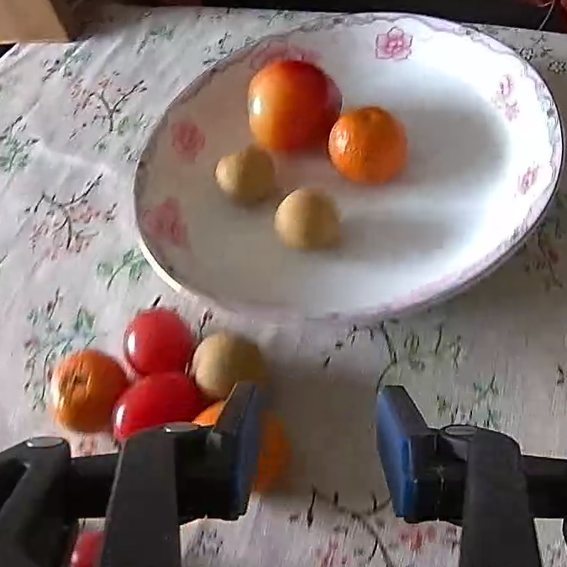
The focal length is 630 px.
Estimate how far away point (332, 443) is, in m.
0.213
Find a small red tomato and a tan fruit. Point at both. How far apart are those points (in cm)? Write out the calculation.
Small red tomato: pixel (160, 343), depth ~ 23.0 cm
Tan fruit: pixel (225, 362), depth ~ 21.7 cm
Offset in the image plane ~ 2.8 cm
Depth offset = 23.0 - 21.7 = 1.3 cm
Straight-line distance = sqrt(offset in the image plane**2 + depth offset**2) = sqrt(2.8**2 + 1.3**2) = 3.1 cm
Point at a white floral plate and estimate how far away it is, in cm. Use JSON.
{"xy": [477, 112], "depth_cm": 27.7}
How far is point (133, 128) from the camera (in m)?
0.345
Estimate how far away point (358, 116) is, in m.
0.260
